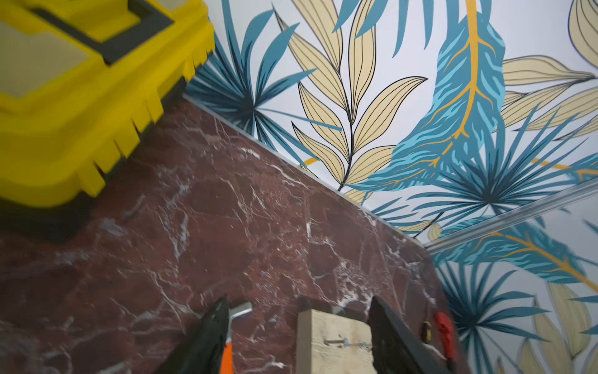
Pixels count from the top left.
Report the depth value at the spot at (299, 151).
~59.1 cm
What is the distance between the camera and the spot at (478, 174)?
~62.8 cm
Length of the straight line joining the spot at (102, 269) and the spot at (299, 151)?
~45.4 cm
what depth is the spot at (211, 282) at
~31.1 cm
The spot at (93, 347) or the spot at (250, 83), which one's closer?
The spot at (93, 347)
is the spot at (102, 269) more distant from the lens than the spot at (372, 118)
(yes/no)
No
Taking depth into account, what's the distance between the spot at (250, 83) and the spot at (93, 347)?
~45.5 cm
